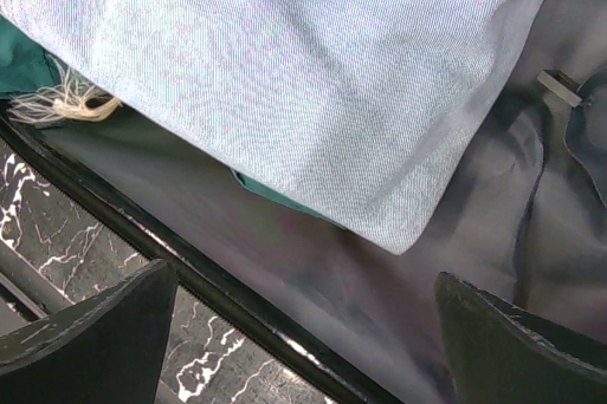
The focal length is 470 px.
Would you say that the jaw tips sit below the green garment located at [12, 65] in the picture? Yes.
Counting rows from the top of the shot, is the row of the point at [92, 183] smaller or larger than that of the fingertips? The row number is smaller for the point at [92, 183].
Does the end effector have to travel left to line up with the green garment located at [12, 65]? Yes
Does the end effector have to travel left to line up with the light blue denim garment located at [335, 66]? No
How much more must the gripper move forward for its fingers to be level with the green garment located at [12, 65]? 157 mm in the pointing direction.
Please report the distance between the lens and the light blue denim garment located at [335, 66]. 219 mm from the camera.
